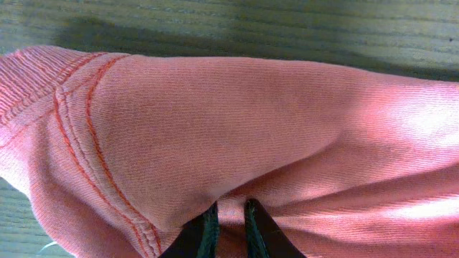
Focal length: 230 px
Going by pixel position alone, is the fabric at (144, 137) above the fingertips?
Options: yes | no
yes
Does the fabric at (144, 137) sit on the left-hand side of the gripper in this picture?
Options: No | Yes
Yes
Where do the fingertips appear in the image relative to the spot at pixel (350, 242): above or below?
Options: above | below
above
